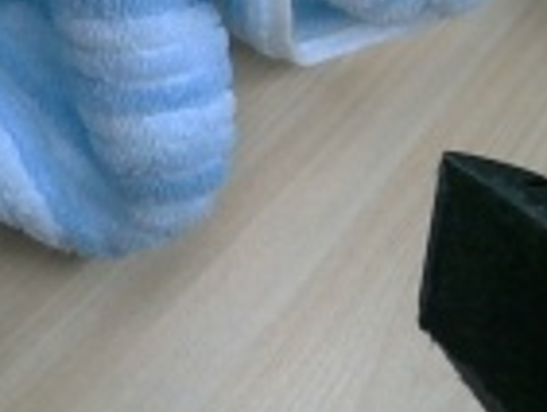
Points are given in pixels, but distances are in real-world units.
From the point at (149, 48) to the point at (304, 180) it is eighty-two millimetres.
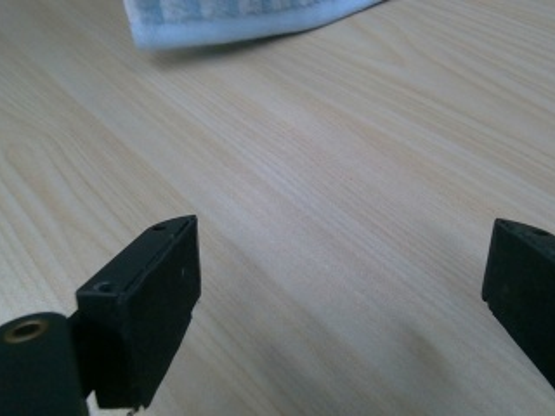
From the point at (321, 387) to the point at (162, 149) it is one hundred fifteen millimetres.
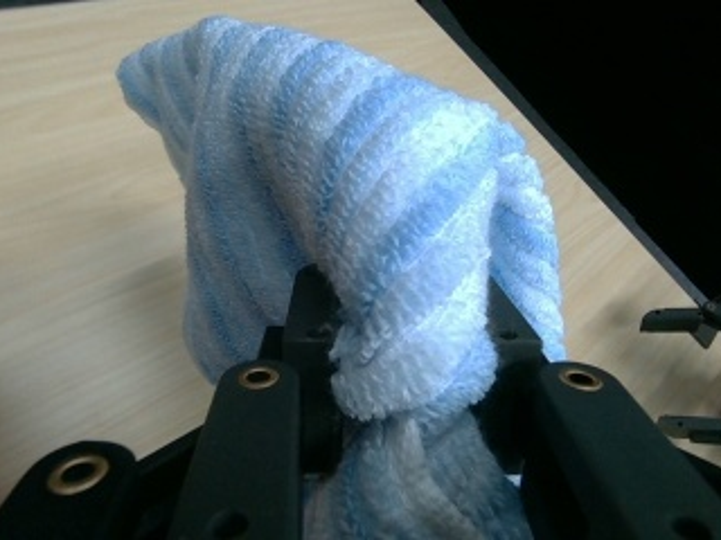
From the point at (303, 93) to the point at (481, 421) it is seventy-one millimetres.
